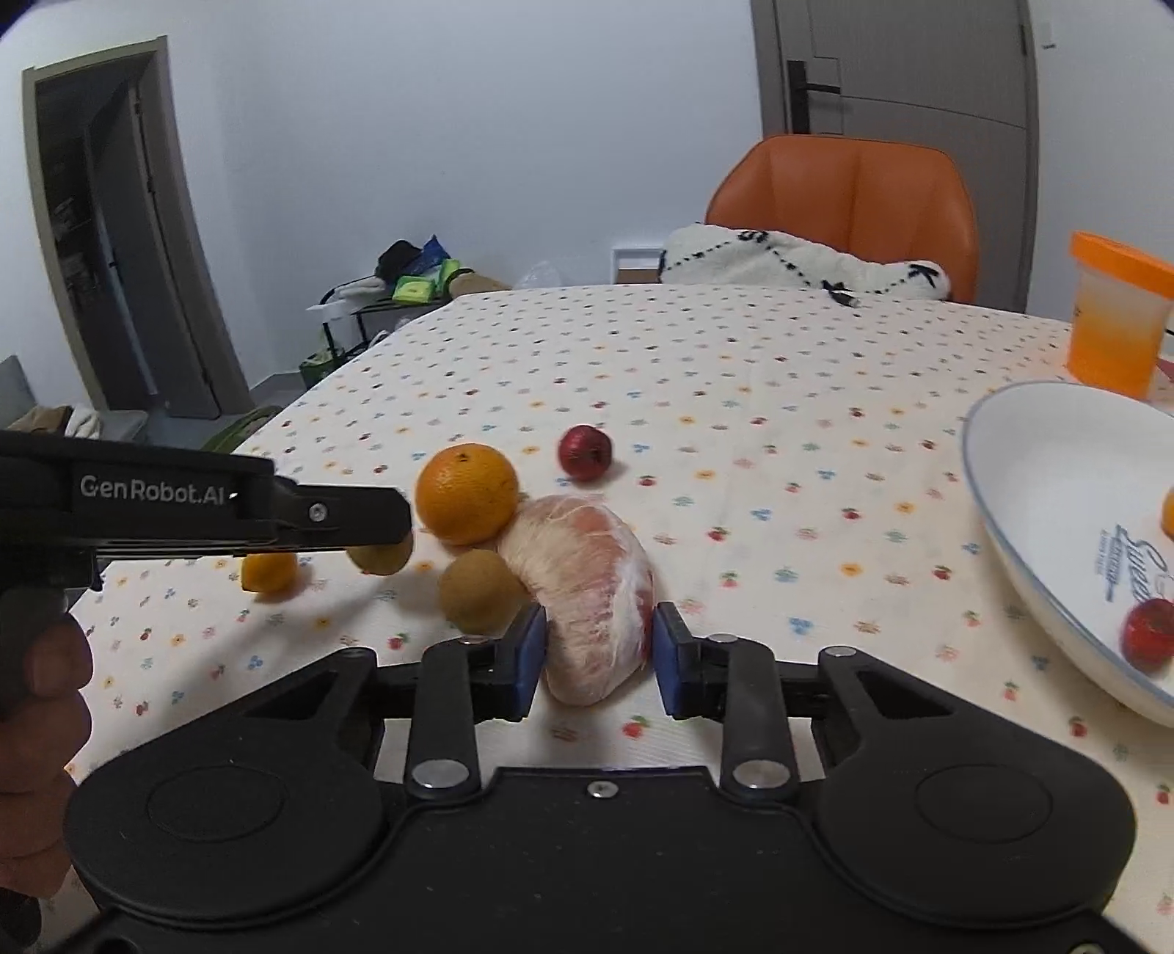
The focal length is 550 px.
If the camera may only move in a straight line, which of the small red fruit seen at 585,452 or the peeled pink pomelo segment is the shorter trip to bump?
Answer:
The peeled pink pomelo segment.
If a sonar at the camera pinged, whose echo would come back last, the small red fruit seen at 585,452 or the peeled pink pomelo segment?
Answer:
The small red fruit.
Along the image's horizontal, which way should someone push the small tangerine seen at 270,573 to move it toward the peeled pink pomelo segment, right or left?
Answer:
Right.
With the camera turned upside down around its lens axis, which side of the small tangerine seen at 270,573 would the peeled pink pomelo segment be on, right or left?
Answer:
Left.
